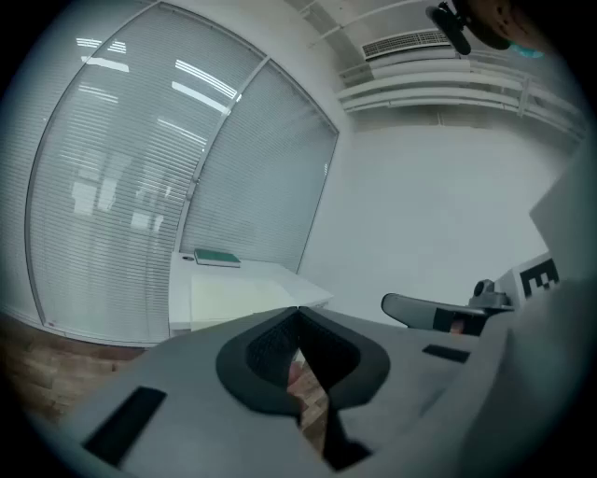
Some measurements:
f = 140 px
Q1. Distance to pixel (373, 183) exceeds distance to pixel (291, 138) by how much, in mm?
A1. 179mm

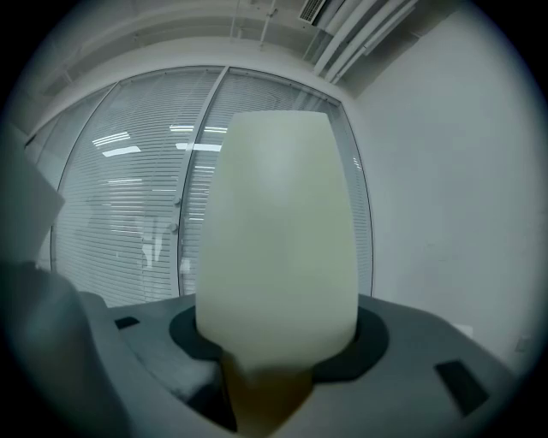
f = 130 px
Q2. Distance to pixel (204, 119) exceeds distance to pixel (163, 157) by how much, in mm?
A2. 92mm

